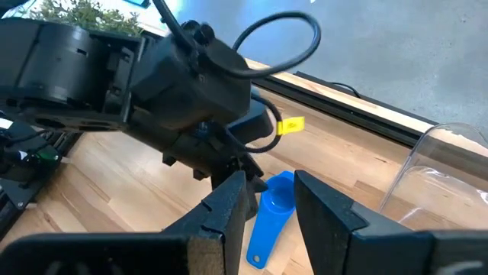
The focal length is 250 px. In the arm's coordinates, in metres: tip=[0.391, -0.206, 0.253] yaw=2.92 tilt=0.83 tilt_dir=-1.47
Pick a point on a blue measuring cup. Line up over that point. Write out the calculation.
Blue measuring cup: pixel (277, 203)
Spot straight below the gripper: (319, 226)
Error right in the picture: about -0.053 m
Error up in the picture: about 0.030 m
Picture right, in the arm's axes = (cos(yaw), sin(yaw)) = (cos(2.92), sin(2.92)) = (-0.976, 0.220)
Picture up, in the arm's axes = (-sin(yaw), cos(yaw)) = (-0.220, -0.976)
Move = error right * picture right + error up * picture up = -0.053 * (-0.976, 0.220) + 0.030 * (-0.220, -0.976) = (0.045, -0.041) m
Goal = tip + move = (0.391, -0.206) + (0.045, -0.041) = (0.436, -0.247) m
Distance to move = sqrt(0.045^2 + (-0.041)^2) = 0.061 m
Lined up already (within 0.02 m)? 0.061 >= 0.02, so no
